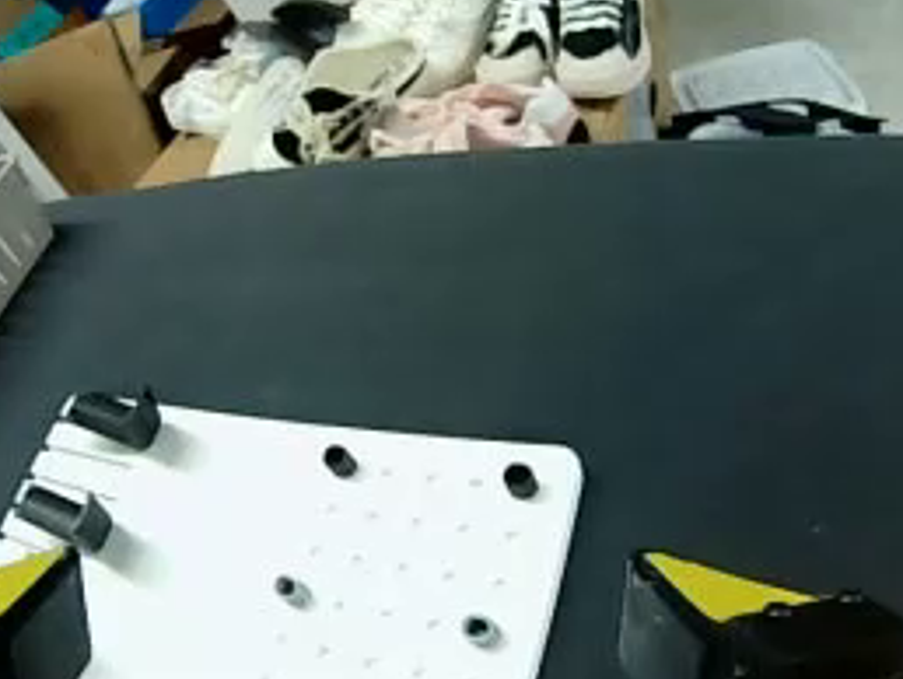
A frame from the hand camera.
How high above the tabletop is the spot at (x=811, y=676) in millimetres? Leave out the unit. 184
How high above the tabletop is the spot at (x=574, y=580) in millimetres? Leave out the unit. 0
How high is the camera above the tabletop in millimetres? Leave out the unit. 267
